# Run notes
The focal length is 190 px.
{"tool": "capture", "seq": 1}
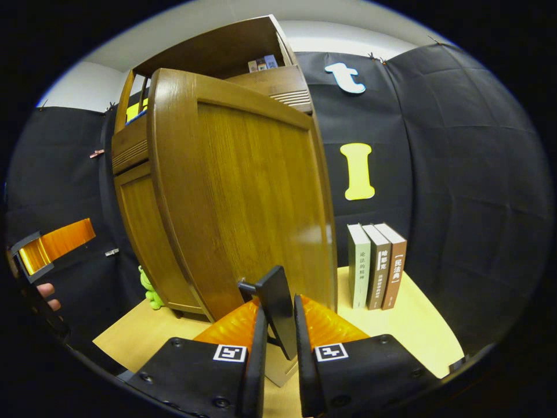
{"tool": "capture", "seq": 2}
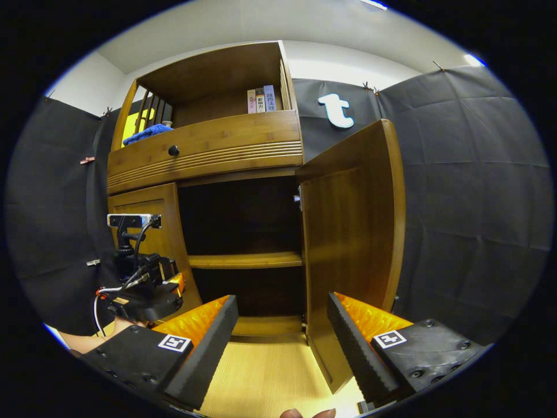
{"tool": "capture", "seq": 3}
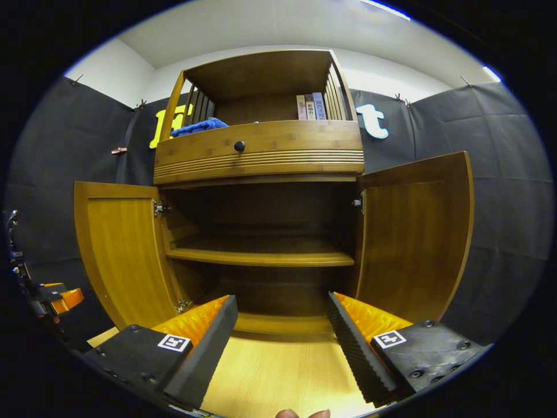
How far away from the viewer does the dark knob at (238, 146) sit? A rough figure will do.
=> Approx. 39cm.
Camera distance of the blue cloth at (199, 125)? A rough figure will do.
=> Approx. 46cm.
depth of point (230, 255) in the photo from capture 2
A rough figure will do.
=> Approx. 48cm.
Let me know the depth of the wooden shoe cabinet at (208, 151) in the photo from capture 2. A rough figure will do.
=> Approx. 37cm.
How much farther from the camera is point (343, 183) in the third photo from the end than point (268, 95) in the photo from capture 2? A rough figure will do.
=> 23cm.
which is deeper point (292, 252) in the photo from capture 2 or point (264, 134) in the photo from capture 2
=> Point (292, 252) in the photo from capture 2.
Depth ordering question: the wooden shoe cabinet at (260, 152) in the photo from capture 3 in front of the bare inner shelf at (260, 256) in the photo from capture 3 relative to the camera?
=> Yes.
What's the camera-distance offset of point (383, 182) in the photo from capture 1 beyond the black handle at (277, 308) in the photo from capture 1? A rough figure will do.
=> Approx. 71cm.
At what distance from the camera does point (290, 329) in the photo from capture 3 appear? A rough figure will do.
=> Approx. 48cm.
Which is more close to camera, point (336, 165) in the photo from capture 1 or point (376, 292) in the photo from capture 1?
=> Point (376, 292) in the photo from capture 1.
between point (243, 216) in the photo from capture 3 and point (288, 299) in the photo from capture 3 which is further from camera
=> Point (243, 216) in the photo from capture 3.
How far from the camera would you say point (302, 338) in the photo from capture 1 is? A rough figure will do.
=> Approx. 7cm.
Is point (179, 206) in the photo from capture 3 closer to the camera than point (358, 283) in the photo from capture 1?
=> No.
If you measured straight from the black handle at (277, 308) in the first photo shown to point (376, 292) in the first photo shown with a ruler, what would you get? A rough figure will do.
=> Approx. 25cm.
